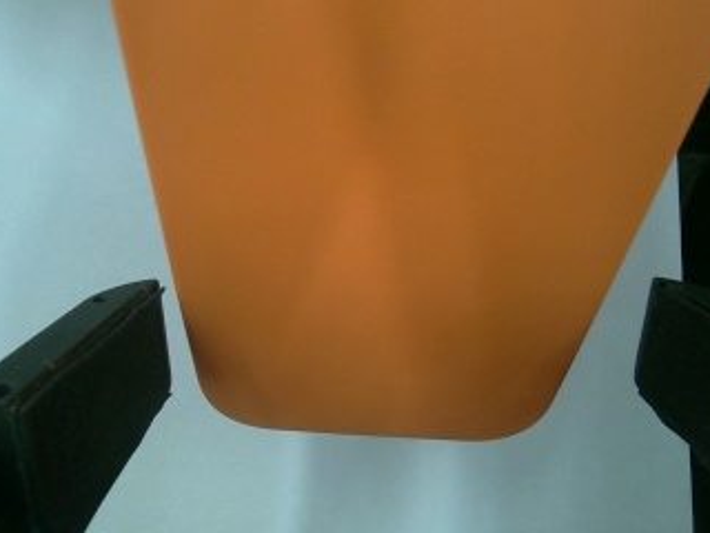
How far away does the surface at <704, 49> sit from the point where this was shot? 5.8 cm
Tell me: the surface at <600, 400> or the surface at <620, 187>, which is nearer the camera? the surface at <620, 187>
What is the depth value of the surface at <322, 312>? 8.0 cm
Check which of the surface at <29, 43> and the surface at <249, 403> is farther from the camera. the surface at <29, 43>
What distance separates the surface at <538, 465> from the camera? 15.6 cm
